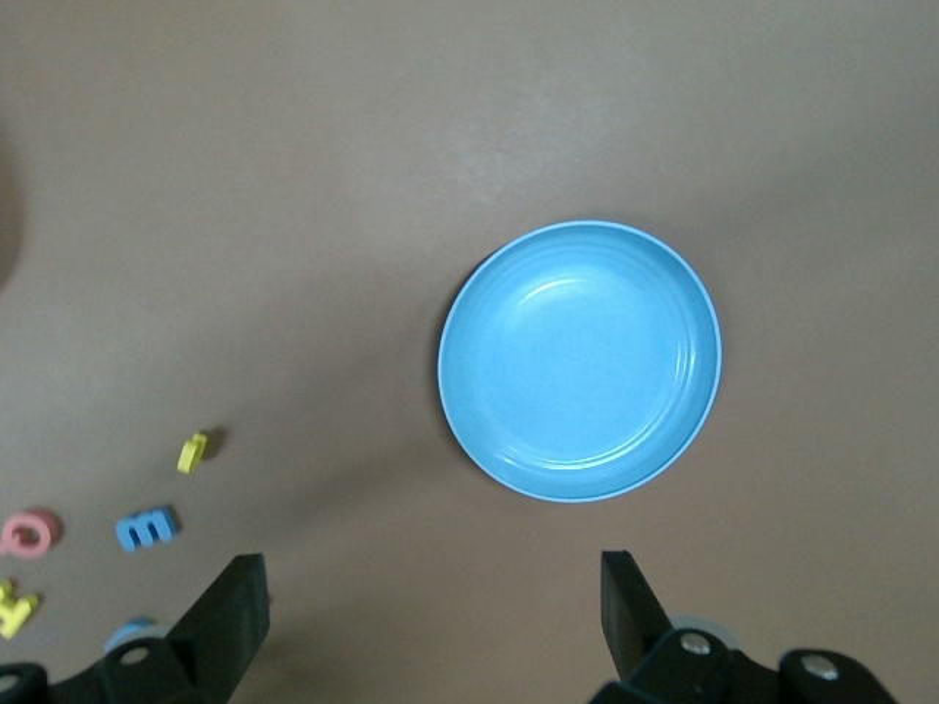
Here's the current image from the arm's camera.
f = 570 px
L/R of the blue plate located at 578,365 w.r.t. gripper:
right
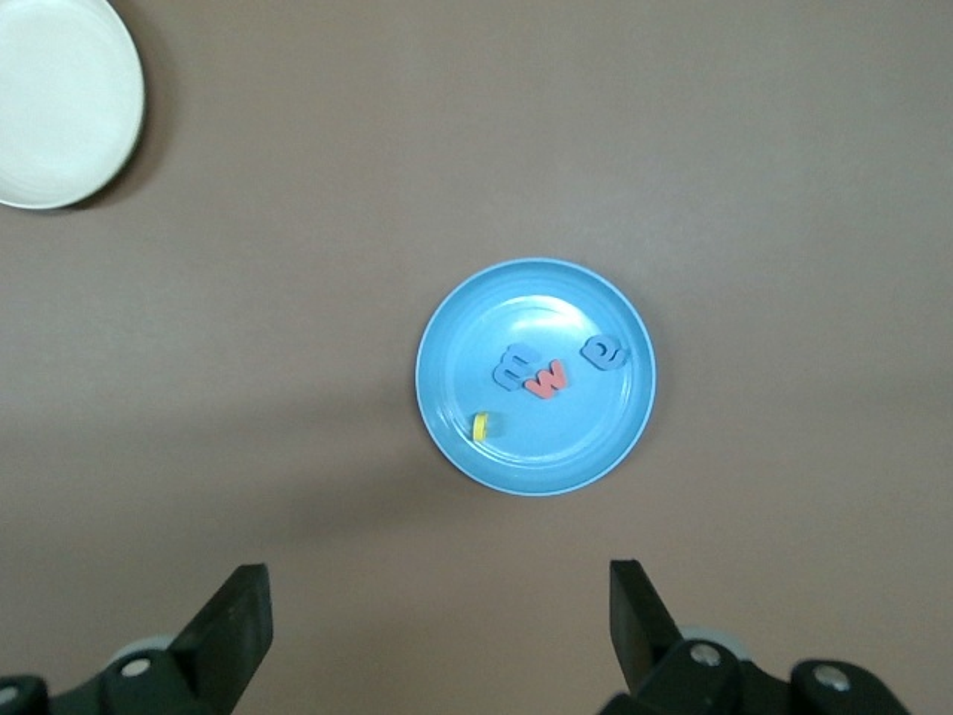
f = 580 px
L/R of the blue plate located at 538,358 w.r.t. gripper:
right
